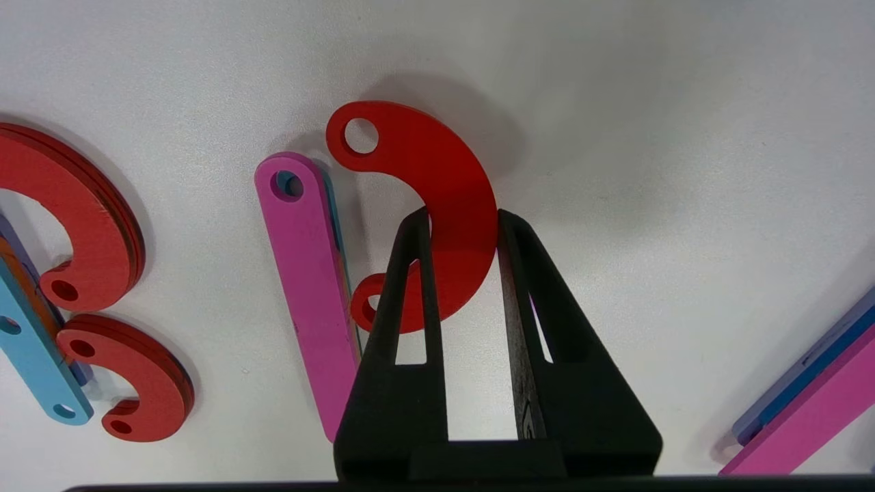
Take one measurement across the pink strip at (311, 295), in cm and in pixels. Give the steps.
Actual span ≈ 2.2 cm
Endpoints: (287, 302), (346, 286)
Span in the image = √((346 − 287)² + (302 − 286)²) = 61 px
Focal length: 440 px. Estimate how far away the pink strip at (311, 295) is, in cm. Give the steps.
Depth = focal length × actual span ÷ span in the image = 440 × 2.2 ÷ 61 = 15.9 cm
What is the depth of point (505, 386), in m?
0.17
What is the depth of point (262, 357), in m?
0.18
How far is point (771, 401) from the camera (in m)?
0.16
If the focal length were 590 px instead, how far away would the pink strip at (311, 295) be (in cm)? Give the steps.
Depth = focal length × actual span ÷ span in the image = 590 × 2.2 ÷ 61 = 21.3 cm
